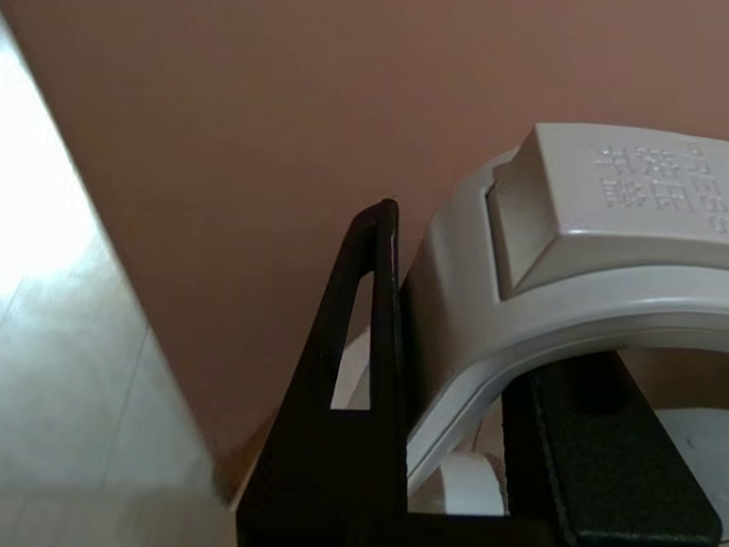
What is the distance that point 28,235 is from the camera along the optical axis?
1535 mm

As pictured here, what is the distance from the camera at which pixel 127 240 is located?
0.565m

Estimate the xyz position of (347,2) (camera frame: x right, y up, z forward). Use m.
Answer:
(-0.010, 0.158, 0.354)

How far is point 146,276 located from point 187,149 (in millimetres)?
197

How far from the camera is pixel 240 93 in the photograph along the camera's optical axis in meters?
0.414

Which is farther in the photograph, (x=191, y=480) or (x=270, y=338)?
(x=191, y=480)

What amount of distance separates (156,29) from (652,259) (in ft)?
1.200

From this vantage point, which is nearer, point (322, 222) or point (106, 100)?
point (106, 100)

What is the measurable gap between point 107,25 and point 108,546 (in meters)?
1.040

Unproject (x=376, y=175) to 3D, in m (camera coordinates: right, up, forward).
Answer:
(0.009, 0.075, 0.470)

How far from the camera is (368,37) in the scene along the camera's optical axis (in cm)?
37.2

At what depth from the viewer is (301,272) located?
0.585 m

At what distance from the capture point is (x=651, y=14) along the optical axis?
34.6 cm

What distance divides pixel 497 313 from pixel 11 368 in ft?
4.851

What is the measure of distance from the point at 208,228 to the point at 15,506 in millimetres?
954

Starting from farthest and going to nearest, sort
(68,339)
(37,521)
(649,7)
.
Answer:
1. (68,339)
2. (37,521)
3. (649,7)

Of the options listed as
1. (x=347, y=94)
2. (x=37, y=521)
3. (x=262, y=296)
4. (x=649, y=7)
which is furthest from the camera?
(x=37, y=521)

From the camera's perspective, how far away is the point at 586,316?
0.089m

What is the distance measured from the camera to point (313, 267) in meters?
0.576

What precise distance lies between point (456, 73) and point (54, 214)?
4.752 ft

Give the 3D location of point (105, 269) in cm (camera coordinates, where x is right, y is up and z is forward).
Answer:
(-61.3, 1.1, 148.7)

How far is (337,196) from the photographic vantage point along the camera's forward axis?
0.494m

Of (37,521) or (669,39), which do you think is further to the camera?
(37,521)
